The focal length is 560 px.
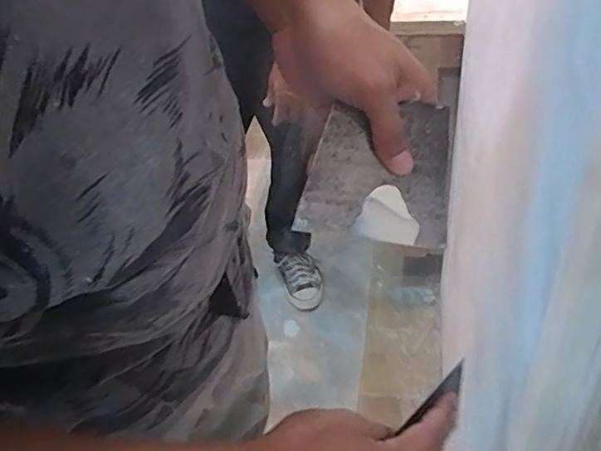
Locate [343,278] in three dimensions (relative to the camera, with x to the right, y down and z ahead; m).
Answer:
(0.124, 0.156, 1.616)

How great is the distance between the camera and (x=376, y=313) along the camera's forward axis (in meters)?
1.516

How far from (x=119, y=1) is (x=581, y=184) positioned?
259 mm

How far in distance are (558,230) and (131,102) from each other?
26.1 cm

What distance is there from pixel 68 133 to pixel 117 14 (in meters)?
0.061

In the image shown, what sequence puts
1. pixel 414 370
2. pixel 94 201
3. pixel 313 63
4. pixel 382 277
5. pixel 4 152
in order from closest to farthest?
1. pixel 4 152
2. pixel 94 201
3. pixel 313 63
4. pixel 414 370
5. pixel 382 277

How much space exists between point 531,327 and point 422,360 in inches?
41.16

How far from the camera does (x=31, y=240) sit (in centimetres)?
27.8

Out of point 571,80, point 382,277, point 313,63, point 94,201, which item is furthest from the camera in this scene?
point 382,277

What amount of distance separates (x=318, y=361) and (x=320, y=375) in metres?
0.043

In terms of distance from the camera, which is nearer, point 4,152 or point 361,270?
point 4,152

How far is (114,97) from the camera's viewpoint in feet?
0.896

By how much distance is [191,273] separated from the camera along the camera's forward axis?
14.74 inches

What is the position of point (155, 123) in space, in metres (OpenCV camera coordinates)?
(-0.074, -0.053, 0.285)

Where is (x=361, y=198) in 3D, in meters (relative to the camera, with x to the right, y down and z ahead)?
(0.043, -0.019, 0.390)

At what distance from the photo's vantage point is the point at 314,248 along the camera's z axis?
1751mm

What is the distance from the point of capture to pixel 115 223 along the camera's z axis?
292 millimetres

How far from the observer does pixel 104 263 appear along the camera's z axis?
0.295 m

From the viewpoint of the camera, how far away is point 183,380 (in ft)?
1.802

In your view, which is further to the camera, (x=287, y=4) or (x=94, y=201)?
(x=287, y=4)

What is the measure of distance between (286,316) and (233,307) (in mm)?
982

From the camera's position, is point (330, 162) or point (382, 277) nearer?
point (330, 162)

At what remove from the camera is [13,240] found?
275mm
